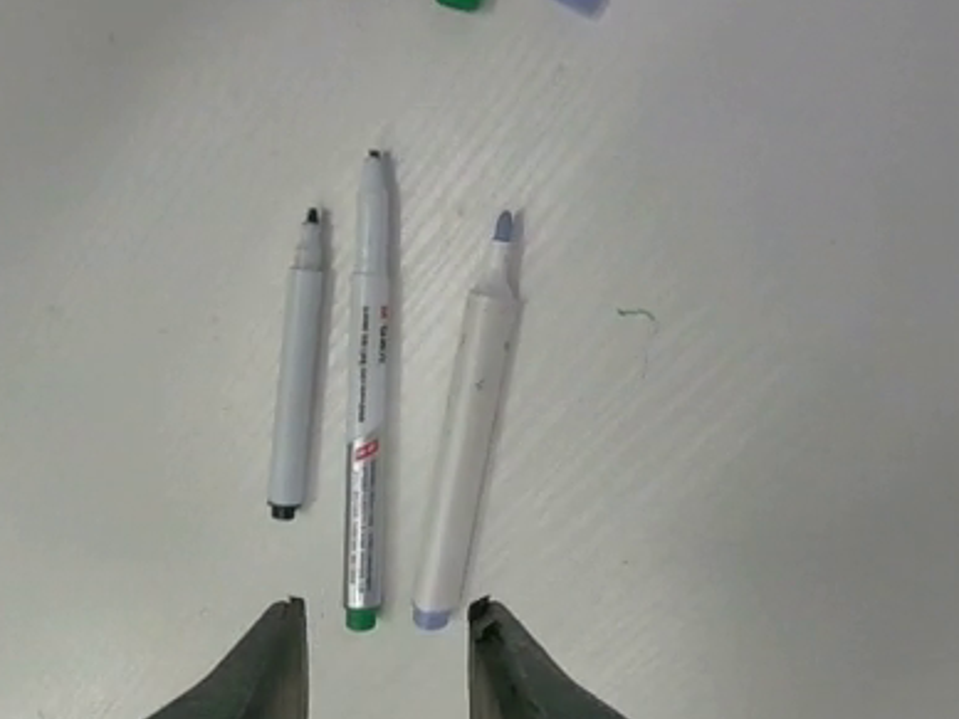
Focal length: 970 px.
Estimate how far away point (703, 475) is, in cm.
23.9
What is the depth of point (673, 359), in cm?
23.5
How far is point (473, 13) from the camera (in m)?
0.234
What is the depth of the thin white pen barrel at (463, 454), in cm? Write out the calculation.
Actual size ≈ 9.1 cm
Opposite edges: (431, 625), (494, 295)
Size in pixels = sqrt((494 - 431)^2 + (625 - 295)^2) = 336 px
Distance = focal length * actual size / size in pixels = 970 * 9.1 / 336 = 26.3 cm
